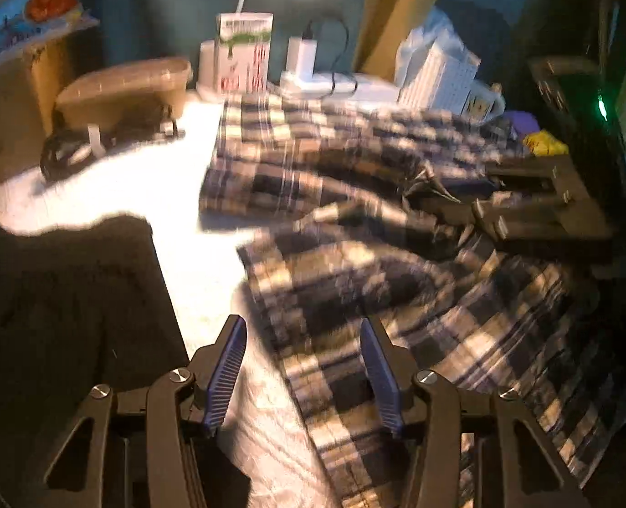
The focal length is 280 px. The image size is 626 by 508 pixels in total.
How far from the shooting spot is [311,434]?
10.7 cm

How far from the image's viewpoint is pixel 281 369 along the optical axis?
0.126m

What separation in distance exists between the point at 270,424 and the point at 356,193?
0.161 meters

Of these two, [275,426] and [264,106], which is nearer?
[275,426]

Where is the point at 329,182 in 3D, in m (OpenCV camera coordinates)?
(0.012, -0.051, 0.198)

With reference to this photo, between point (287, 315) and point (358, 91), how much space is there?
0.360 meters

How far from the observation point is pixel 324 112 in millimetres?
300

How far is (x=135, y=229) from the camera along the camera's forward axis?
0.134m

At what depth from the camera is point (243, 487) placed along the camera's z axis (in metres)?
0.087

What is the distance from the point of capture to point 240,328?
0.111 metres

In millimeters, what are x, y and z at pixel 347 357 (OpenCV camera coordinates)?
(17, 50, 128)

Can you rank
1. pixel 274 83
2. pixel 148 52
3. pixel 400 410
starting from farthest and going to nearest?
1. pixel 274 83
2. pixel 148 52
3. pixel 400 410

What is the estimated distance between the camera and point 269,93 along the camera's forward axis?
12.49 inches

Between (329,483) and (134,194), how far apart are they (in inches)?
8.93

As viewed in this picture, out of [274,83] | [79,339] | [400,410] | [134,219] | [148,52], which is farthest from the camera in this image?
[274,83]

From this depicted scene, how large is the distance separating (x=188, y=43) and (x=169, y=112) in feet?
0.449

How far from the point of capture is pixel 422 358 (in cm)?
13.0

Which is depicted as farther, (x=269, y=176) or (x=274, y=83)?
(x=274, y=83)

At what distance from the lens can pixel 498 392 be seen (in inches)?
2.59

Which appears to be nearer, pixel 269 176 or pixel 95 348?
pixel 95 348

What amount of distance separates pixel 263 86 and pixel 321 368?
1.086 feet

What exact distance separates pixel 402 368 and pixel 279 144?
211 millimetres

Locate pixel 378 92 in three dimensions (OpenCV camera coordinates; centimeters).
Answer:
(10.3, -24.9, 37.3)
